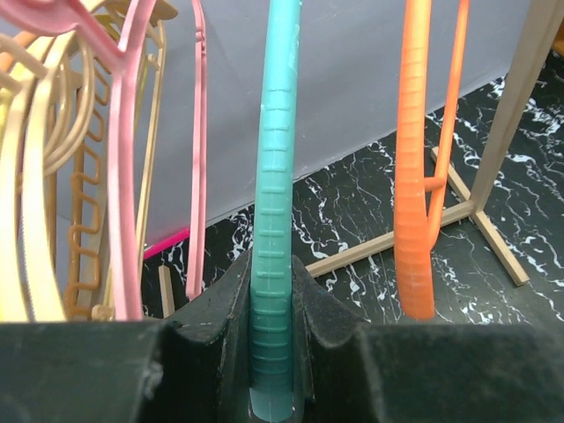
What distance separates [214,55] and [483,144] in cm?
50.0

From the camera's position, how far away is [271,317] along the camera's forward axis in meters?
0.10

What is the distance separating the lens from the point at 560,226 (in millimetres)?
534

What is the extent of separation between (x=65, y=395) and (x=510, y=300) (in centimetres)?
62.1

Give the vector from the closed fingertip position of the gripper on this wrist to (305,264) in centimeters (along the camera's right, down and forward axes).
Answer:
(5.7, 7.6, 49.8)

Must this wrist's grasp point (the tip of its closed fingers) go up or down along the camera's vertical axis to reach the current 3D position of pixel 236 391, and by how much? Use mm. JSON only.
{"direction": "down", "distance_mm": 20}

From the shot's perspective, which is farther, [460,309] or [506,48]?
[506,48]

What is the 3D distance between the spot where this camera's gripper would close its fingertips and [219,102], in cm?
45.8

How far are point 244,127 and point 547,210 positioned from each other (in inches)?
20.33

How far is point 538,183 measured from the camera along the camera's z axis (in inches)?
22.46

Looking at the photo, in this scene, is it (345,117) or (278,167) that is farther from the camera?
(345,117)

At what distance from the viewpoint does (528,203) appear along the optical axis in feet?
1.85

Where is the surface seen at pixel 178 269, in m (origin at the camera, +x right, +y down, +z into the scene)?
(-0.207, 0.118, 0.737)

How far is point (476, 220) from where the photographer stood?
56.4 cm

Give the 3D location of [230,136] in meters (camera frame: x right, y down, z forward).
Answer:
(-0.080, -0.137, 0.612)

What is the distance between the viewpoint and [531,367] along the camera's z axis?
0.102 ft

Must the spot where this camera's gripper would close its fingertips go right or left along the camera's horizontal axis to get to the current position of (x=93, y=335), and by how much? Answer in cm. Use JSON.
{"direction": "left", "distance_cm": 1.6}

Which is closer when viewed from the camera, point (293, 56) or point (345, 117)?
point (293, 56)

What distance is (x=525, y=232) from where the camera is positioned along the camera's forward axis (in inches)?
21.52

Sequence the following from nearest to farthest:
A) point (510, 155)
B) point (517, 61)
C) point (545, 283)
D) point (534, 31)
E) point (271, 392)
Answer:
point (271, 392) < point (534, 31) < point (517, 61) < point (545, 283) < point (510, 155)

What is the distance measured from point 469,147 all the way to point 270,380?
66.8cm

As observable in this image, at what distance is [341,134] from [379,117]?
0.263 ft

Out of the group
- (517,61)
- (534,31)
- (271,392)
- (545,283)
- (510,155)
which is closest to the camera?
(271,392)

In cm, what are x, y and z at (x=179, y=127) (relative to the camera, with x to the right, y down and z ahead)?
(-15.8, -14.2, 56.6)

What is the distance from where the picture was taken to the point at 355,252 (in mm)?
587

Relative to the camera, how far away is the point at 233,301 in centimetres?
8.9

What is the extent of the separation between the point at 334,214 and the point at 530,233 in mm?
319
